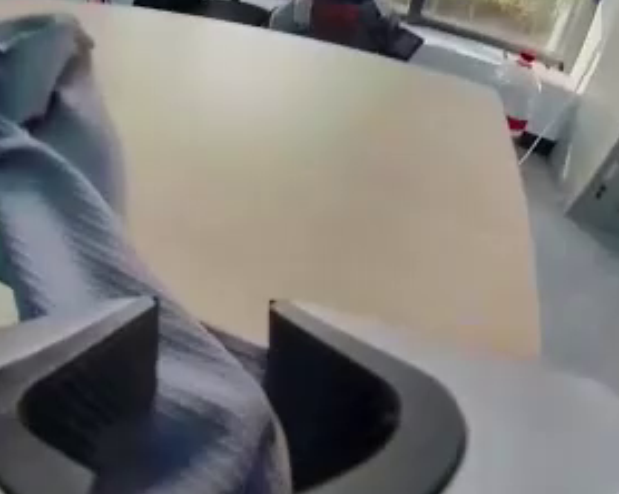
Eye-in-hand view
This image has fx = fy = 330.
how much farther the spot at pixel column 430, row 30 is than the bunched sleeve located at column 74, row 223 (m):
1.39
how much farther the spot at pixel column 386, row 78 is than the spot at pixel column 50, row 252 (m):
0.18
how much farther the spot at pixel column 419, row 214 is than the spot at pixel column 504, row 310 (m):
0.03
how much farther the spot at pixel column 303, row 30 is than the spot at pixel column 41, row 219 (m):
0.83
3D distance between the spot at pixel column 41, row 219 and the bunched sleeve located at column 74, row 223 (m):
0.02
